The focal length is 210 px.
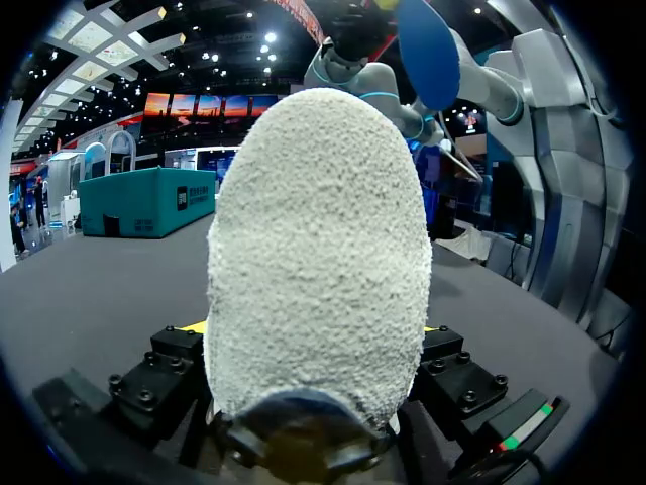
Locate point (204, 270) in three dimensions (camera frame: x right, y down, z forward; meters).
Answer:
(-0.141, 0.036, 0.243)

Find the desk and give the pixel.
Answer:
[81, 293]

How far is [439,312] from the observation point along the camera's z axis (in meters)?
0.18

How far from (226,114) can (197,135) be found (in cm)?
97.8

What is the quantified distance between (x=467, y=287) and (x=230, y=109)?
6.31m

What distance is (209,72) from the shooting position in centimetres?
385.9

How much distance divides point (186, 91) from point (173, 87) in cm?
45.0

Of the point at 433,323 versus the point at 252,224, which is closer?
the point at 252,224

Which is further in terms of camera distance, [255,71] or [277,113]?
[255,71]

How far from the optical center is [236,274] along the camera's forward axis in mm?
49

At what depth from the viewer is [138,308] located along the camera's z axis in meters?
0.14

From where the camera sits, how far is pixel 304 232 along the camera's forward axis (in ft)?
0.17

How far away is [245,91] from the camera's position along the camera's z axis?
4.52 meters

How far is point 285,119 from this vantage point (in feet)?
0.17

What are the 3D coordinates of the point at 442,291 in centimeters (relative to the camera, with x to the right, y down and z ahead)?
(15.4, 6.0, 22.3)

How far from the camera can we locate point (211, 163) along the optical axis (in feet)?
15.80

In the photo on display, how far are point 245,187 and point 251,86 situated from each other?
637.2cm

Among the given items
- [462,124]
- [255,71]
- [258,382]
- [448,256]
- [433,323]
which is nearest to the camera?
[258,382]
